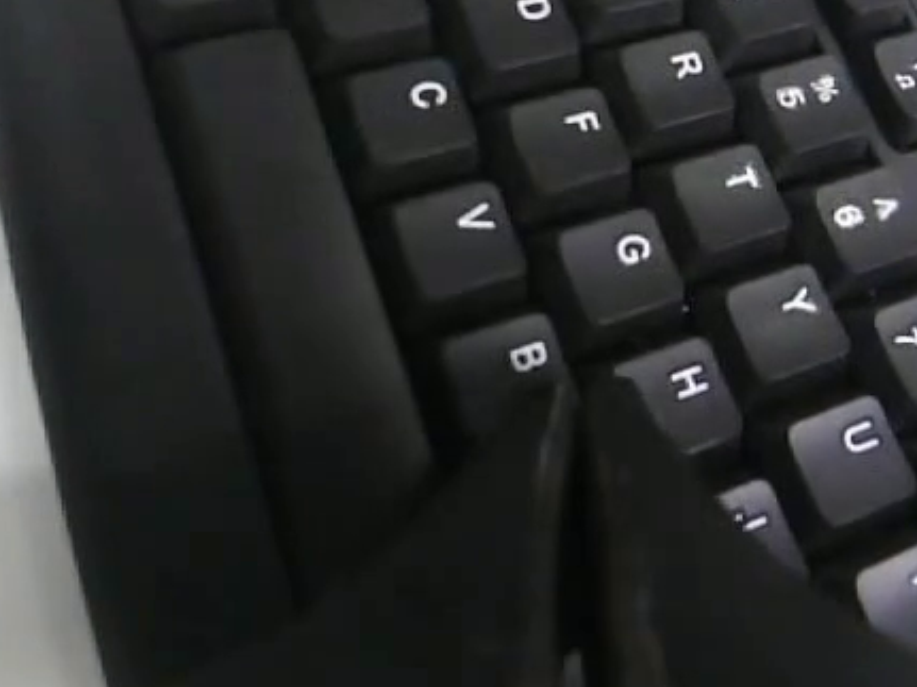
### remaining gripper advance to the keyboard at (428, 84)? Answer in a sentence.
The approach depth from the fingertips to the keyboard is about 3.8 centimeters.

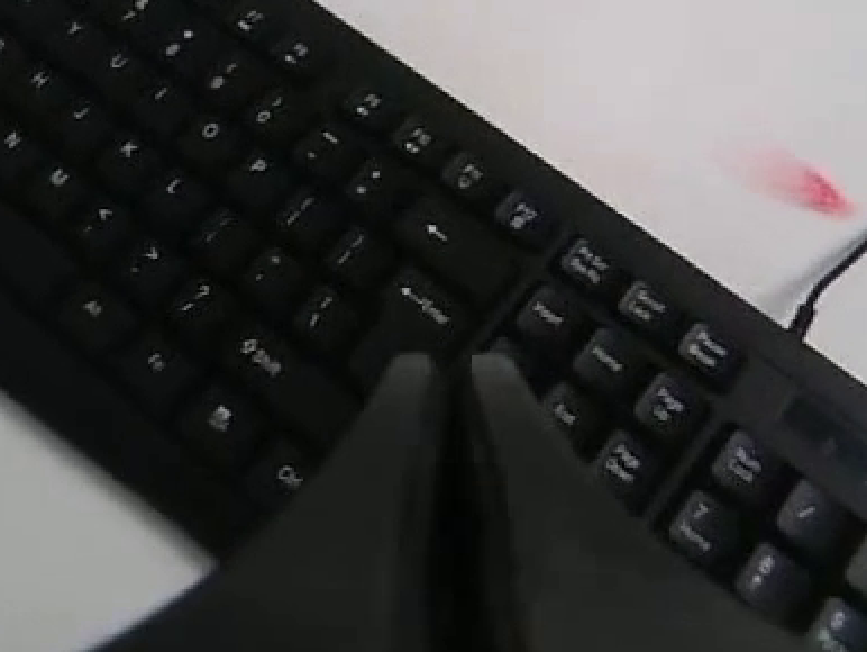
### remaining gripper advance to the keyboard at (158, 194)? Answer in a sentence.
The approach depth from the fingertips to the keyboard is about 19.7 centimeters.

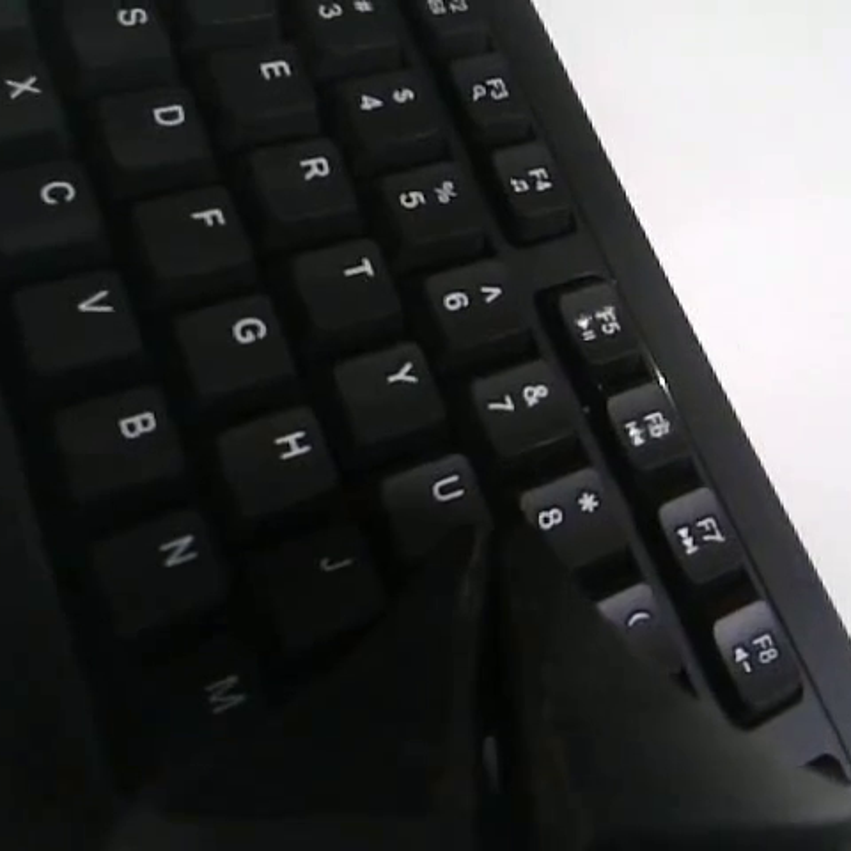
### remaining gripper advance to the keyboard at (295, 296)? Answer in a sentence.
The approach depth from the fingertips to the keyboard is about 3.2 centimeters.

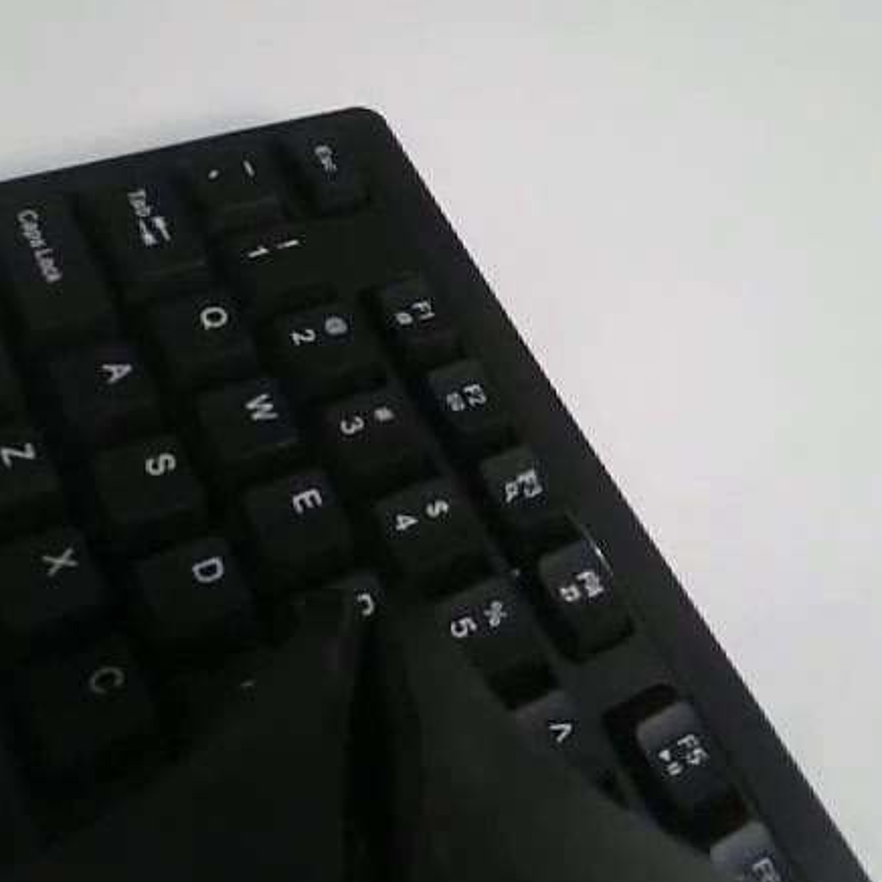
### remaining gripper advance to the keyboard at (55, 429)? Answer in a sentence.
The approach depth from the fingertips to the keyboard is about 4.8 centimeters.

